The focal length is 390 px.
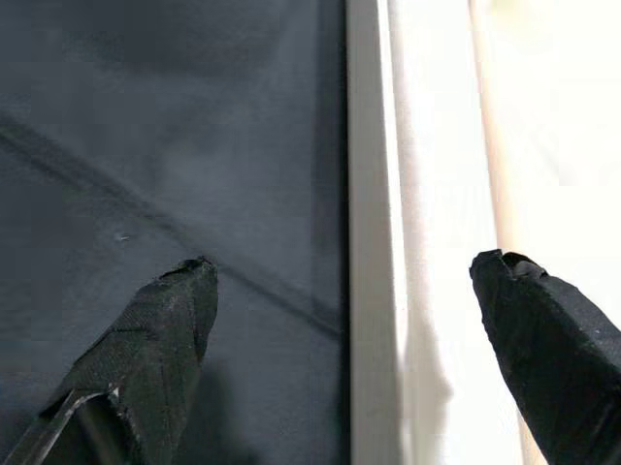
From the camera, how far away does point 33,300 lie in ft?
0.42

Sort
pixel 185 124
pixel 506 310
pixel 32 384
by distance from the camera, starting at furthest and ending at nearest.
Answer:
pixel 185 124 > pixel 32 384 > pixel 506 310

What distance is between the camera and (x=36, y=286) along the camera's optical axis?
131 millimetres

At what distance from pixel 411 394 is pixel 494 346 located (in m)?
0.03

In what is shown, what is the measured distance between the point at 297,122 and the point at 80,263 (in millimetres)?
111

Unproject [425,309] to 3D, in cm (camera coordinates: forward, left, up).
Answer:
(12.2, -3.6, -2.5)

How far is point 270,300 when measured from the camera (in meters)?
0.16

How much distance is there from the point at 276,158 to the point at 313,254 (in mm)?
47

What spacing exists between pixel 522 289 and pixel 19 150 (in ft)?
0.55

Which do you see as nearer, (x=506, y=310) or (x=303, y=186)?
(x=506, y=310)

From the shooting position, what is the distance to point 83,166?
0.15 m

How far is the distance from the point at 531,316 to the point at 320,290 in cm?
9.7

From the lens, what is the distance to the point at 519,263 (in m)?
0.09

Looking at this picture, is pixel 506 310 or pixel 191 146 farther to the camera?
pixel 191 146

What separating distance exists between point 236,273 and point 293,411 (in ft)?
0.18

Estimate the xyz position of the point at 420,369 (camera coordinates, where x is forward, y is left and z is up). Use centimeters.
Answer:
(11.5, -3.3, -4.1)

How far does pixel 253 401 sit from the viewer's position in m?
0.14

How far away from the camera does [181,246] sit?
15.2cm

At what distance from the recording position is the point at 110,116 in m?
0.16

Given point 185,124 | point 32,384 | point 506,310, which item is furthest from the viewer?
point 185,124

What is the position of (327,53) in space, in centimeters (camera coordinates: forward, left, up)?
(21.1, -1.0, 9.5)

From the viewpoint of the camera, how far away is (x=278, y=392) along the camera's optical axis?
0.15m

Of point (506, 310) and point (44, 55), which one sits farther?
point (44, 55)
